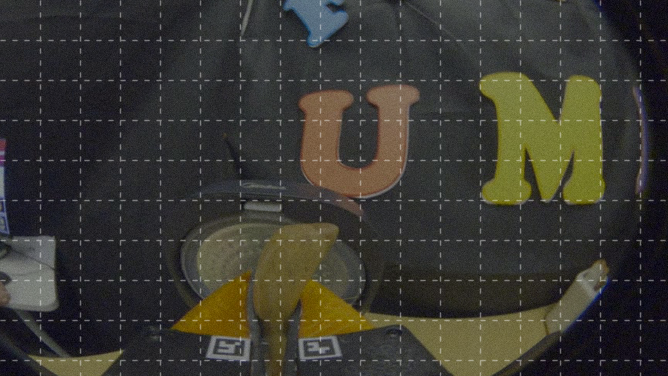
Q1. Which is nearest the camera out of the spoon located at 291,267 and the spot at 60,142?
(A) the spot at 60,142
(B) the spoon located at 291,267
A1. (B)

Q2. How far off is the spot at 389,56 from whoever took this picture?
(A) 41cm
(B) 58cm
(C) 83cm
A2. (B)

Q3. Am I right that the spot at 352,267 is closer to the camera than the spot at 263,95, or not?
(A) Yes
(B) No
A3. (A)

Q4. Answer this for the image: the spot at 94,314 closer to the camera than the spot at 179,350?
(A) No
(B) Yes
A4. (A)

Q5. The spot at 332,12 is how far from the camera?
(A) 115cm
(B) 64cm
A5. (B)

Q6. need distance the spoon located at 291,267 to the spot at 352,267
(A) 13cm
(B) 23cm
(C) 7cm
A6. (C)

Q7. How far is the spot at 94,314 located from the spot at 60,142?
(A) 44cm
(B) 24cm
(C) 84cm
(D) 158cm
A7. (C)

